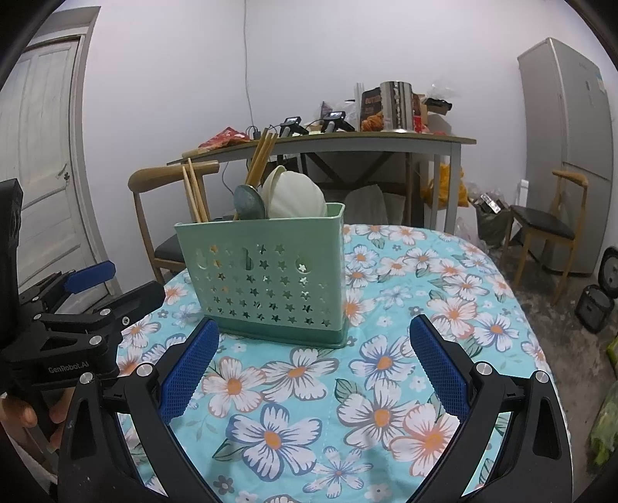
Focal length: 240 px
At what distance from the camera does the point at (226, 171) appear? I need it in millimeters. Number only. 1802
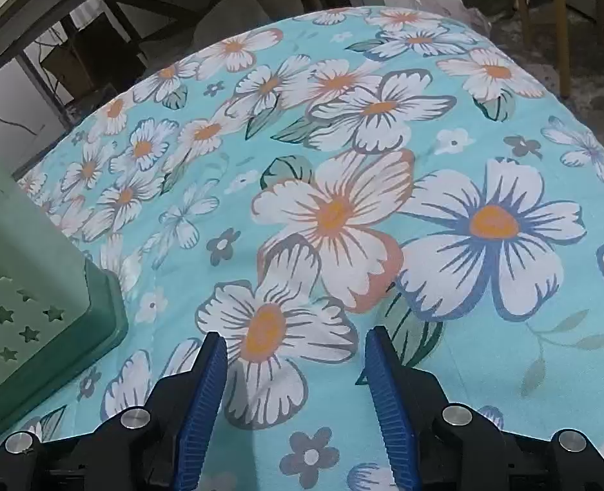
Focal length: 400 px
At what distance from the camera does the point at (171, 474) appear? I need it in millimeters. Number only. 64
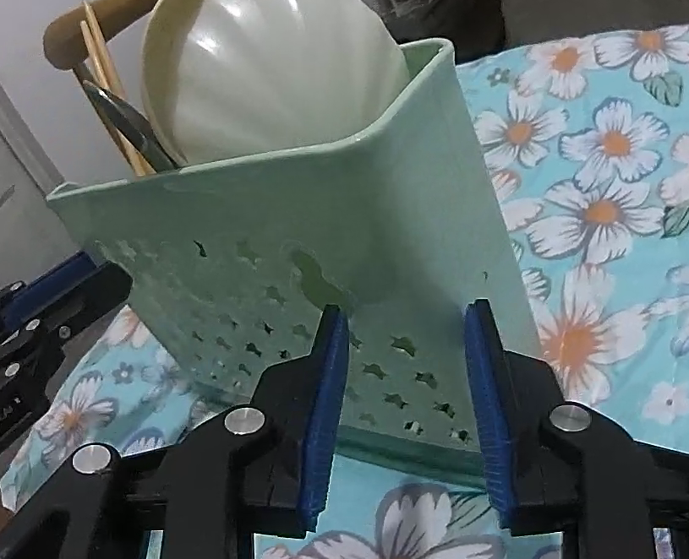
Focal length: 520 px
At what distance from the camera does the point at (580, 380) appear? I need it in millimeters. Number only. 184
